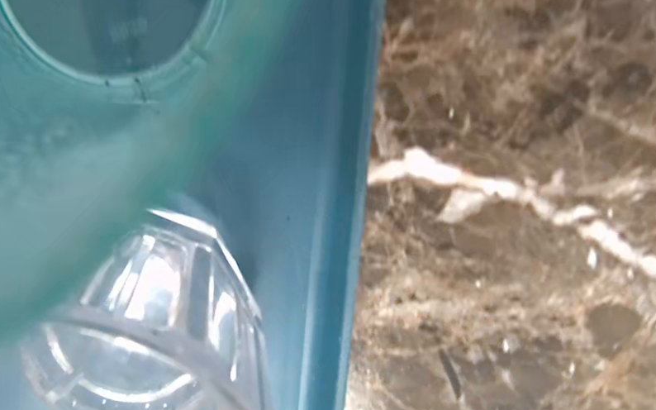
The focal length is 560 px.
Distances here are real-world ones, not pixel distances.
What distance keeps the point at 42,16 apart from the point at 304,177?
2.92 inches

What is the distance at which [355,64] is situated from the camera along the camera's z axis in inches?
5.33

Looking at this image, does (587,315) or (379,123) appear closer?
(379,123)

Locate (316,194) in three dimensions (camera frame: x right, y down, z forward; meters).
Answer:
(-0.004, -0.003, 0.147)

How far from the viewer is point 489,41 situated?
147 millimetres

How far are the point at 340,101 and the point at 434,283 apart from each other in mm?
58

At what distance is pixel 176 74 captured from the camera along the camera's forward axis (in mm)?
135

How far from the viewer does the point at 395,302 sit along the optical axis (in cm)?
16.4

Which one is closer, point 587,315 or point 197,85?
point 197,85

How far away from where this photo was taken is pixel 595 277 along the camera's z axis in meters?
0.168

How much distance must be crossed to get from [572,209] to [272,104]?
88mm

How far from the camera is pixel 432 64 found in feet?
0.482

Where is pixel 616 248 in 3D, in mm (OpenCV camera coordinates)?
(81, 11, 166)

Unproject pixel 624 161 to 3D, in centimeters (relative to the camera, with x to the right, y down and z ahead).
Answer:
(8.0, -1.2, 16.0)

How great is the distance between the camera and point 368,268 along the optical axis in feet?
0.527

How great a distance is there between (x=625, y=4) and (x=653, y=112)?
0.028 metres

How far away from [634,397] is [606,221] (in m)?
0.055

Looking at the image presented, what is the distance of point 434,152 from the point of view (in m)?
0.153

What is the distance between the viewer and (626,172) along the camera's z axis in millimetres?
161

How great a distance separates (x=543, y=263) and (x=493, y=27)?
2.52 inches
